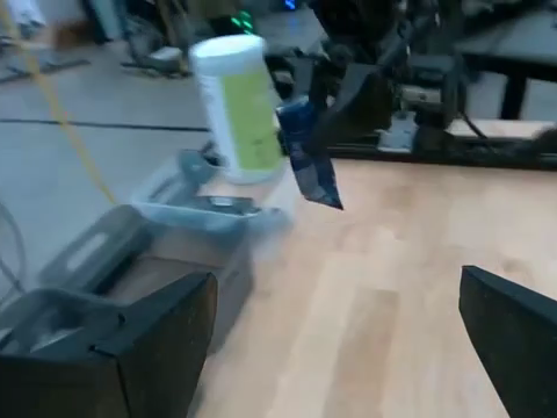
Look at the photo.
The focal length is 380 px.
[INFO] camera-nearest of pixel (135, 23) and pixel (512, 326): Pixel (512, 326)
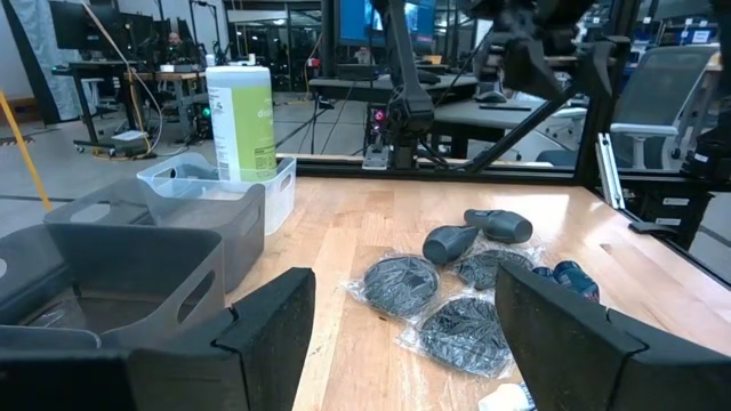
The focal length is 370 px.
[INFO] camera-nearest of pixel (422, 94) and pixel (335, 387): Pixel (335, 387)
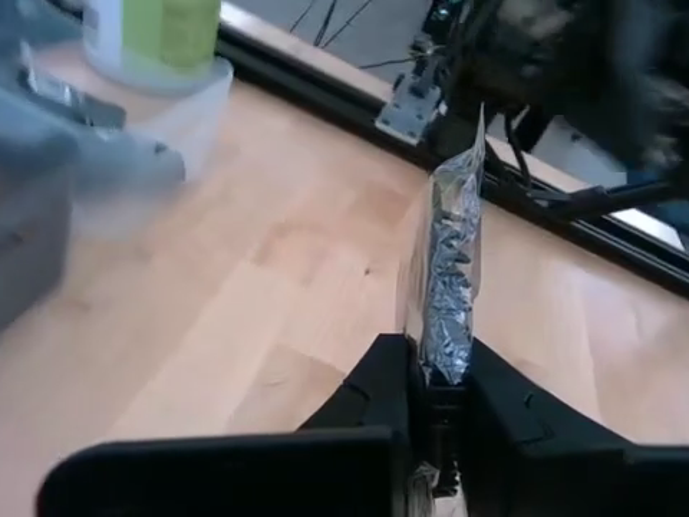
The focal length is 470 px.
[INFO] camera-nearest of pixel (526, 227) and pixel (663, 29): Pixel (663, 29)
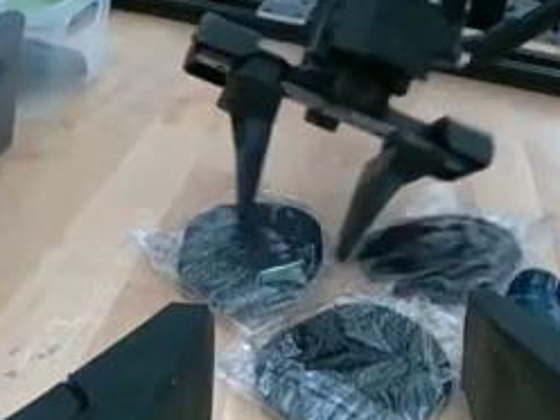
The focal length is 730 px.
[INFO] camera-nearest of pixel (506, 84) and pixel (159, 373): Pixel (159, 373)
